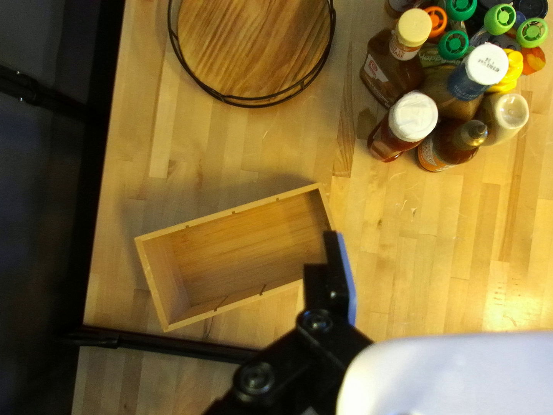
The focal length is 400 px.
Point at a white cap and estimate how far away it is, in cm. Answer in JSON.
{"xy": [413, 111], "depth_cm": 46.5}
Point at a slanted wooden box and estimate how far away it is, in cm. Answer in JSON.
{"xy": [224, 258], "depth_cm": 61.4}
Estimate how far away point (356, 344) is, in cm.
9.7
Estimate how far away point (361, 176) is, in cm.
61.5
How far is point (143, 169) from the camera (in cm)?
62.7
